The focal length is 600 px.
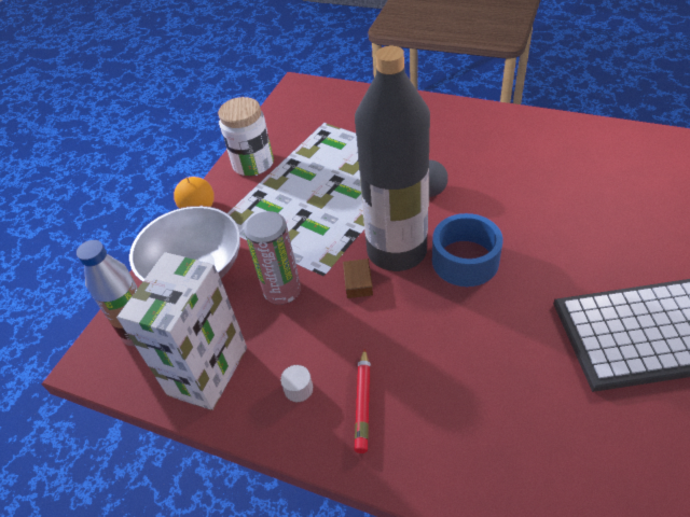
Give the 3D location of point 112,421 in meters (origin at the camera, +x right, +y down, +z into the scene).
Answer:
(-0.572, 0.402, 1.467)

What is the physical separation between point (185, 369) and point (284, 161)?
0.474m

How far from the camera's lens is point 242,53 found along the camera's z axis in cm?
258.5

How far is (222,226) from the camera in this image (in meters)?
0.889

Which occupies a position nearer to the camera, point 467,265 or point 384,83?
point 384,83

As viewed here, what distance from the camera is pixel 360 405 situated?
0.693 meters

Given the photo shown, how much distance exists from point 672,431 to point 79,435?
130.5 cm

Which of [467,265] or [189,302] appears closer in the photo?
[189,302]

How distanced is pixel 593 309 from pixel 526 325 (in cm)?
8.5

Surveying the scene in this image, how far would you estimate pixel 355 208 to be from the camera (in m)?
0.931

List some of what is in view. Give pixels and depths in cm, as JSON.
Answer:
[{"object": "jar", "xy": [246, 136], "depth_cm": 93.8}, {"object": "bowl", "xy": [188, 239], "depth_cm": 90.3}, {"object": "bottle", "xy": [107, 283], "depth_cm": 70.6}, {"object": "block", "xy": [357, 278], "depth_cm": 81.1}]

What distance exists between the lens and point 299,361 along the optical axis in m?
0.757

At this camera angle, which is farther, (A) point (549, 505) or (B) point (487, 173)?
(B) point (487, 173)

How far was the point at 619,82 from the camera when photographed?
2.201m

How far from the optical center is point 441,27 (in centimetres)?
167.4

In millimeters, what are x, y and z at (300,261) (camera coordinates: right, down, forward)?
(-65, 4, 869)

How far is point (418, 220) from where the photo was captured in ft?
2.553

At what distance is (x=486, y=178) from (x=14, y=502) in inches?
49.55
